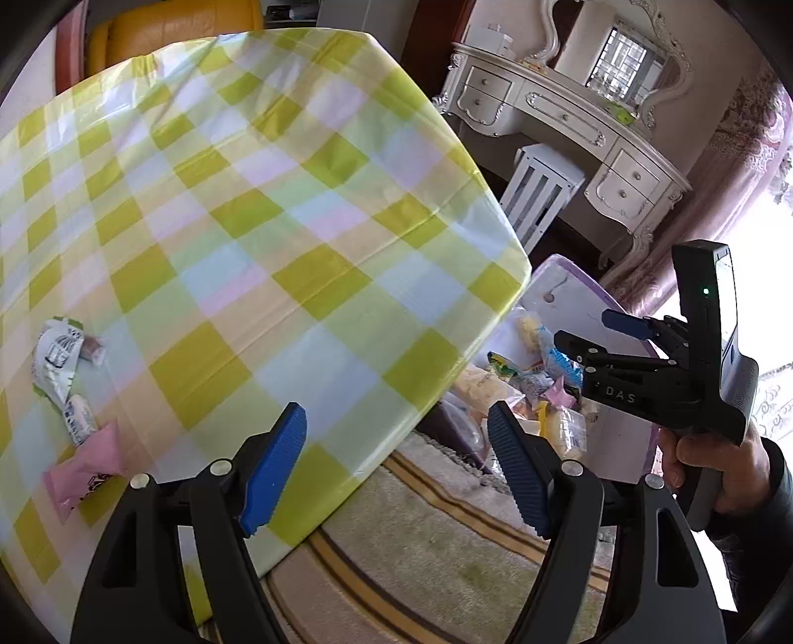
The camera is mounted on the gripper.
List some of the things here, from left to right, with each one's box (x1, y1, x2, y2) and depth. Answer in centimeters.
- white vanity table: [434, 43, 691, 288]; 83.3 cm
- clear snack package: [451, 364, 525, 415]; 29.7 cm
- purple white plastic bin: [473, 255, 658, 483]; 29.4 cm
- white stool: [500, 144, 586, 254]; 94.0 cm
- clear snack package: [517, 313, 543, 353]; 41.7 cm
- clear snack package: [539, 401, 587, 461]; 29.2 cm
- pink snack packet: [542, 376, 576, 409]; 32.5 cm

